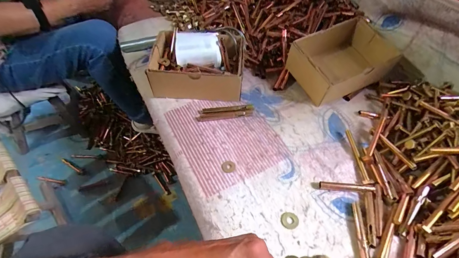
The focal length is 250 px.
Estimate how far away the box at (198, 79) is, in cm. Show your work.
Edge pixels: (145, 72), (243, 72)
Real span ≈ 20.6 cm
Apparent span = 243 − 145 = 98 px
Distance from the camera = focal length × real span / apparent span = 250 × 20.6 / 98 = 52.6 cm
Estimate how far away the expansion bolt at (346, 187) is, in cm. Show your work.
Edge pixels: (318, 185), (375, 189)
Real span ≈ 9.3 cm
Apparent span = √((375 − 318)² + (189 − 185)²) = 57 px
Distance from the camera = focal length × real span / apparent span = 250 × 9.3 / 57 = 40.8 cm
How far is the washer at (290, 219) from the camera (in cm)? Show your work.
Edge pixels: (280, 220), (298, 220)
Real span ≈ 2.7 cm
Apparent span = 298 − 280 = 18 px
Distance from the camera = focal length × real span / apparent span = 250 × 2.7 / 18 = 37.5 cm
